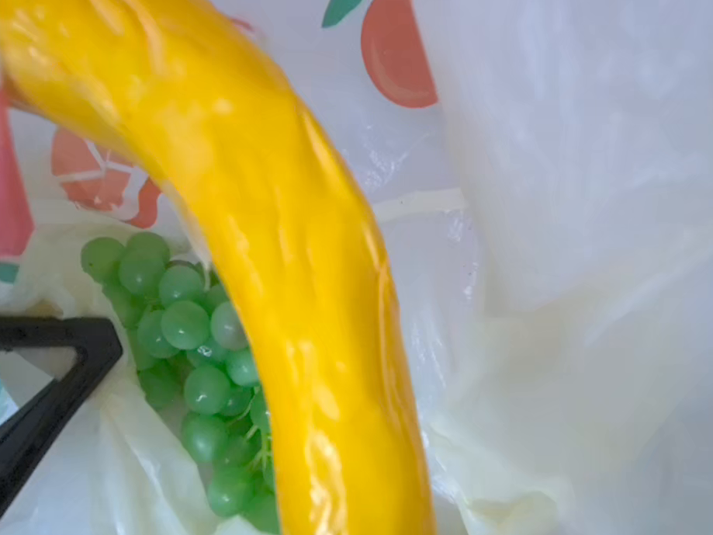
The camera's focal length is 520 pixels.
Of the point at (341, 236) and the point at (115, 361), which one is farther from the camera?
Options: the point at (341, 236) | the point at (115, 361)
the point at (115, 361)
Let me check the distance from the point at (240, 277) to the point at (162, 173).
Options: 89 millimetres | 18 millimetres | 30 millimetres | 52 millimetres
18 millimetres
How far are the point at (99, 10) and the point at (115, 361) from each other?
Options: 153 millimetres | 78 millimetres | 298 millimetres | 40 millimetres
153 millimetres
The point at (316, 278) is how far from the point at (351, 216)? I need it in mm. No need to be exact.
9 millimetres
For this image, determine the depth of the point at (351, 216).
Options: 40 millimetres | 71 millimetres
71 millimetres
